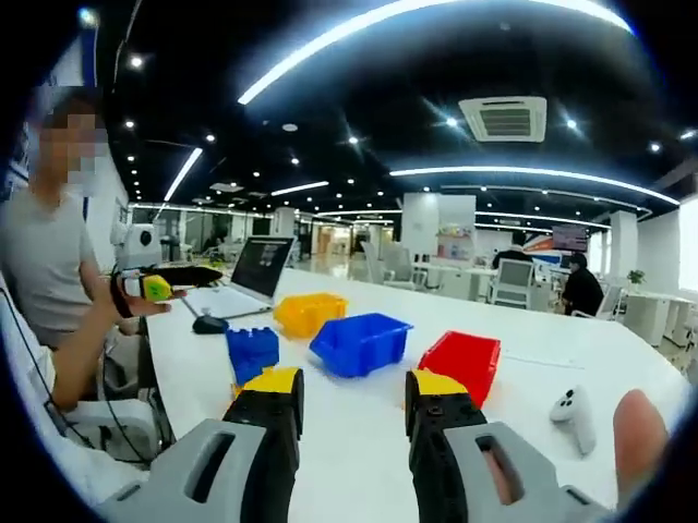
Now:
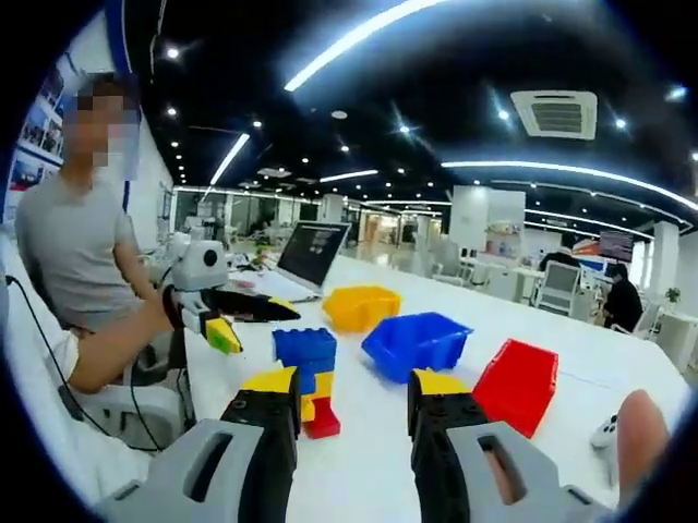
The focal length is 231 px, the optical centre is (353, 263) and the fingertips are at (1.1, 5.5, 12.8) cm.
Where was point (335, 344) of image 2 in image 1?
[277, 339]
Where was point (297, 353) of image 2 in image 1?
[245, 348]
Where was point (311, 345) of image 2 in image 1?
[257, 340]
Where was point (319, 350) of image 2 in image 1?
[263, 344]
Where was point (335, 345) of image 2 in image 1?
[277, 340]
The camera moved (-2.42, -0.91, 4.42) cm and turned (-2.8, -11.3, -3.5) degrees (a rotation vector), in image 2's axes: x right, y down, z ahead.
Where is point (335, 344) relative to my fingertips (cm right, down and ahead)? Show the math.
In image 1: (277, 339)
Lens distortion: too large to triangulate
Depth: about 22.2 cm
Right of the camera: about -1.9 cm
Down from the camera: about 8.2 cm
Offset = (right, down, depth) - fingertips = (-1.9, 8.2, 22.2) - (1.1, 5.5, 12.8) = (-3.0, 2.7, 9.4) cm
Is that point where the fingertips would close? no
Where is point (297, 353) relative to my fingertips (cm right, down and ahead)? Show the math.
In image 1: (245, 348)
Lens distortion: too large to triangulate
Depth: about 20.9 cm
Right of the camera: about -5.5 cm
Down from the camera: about 8.8 cm
Offset = (right, down, depth) - fingertips = (-5.5, 8.8, 20.9) - (1.1, 5.5, 12.8) = (-6.6, 3.3, 8.1) cm
Is that point where the fingertips would close? no
